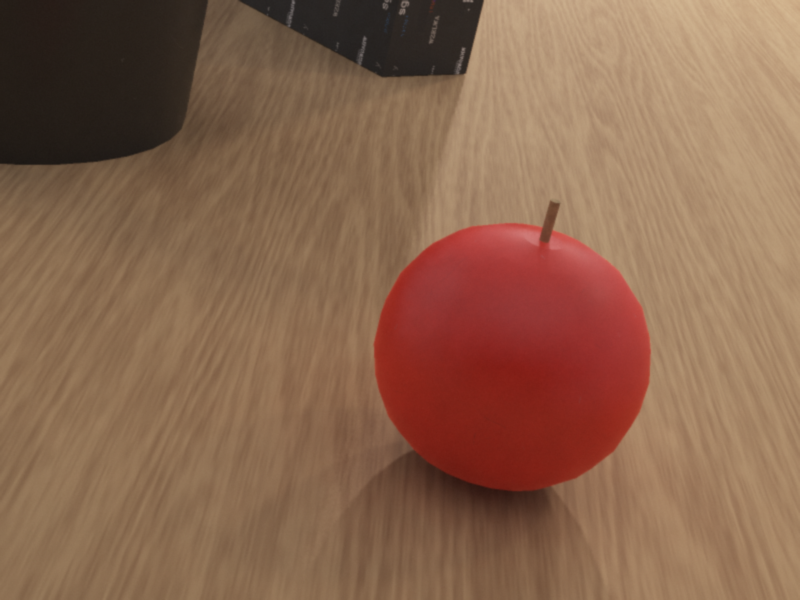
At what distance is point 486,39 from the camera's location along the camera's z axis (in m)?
0.768

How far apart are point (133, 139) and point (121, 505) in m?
0.214

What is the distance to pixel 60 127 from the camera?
1.529 ft

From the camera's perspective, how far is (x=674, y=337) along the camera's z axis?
45.6cm

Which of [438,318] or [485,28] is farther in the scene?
[485,28]

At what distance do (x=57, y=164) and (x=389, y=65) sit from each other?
22.1 cm

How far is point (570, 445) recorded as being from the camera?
320 millimetres

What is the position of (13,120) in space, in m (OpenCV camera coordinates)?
(-0.125, -0.058, 0.457)

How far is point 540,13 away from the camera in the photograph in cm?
86.0

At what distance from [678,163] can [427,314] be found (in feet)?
1.122

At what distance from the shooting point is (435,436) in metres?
0.323

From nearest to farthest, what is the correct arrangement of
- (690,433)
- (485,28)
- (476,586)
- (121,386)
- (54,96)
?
(476,586)
(121,386)
(690,433)
(54,96)
(485,28)

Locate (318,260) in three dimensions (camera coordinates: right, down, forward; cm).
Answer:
(-2.6, -1.3, 44.8)

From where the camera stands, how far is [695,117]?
2.348 ft

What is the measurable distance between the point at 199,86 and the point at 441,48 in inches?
5.48

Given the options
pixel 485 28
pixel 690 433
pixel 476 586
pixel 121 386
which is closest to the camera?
pixel 476 586

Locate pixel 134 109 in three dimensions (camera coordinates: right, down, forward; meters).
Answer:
(-0.091, -0.065, 0.485)

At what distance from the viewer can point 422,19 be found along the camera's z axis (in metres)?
0.654

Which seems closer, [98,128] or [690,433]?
[690,433]

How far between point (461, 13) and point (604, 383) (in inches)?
15.17

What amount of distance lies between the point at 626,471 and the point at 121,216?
18.0 centimetres

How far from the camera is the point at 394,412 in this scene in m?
0.332

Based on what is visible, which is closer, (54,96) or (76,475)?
(76,475)
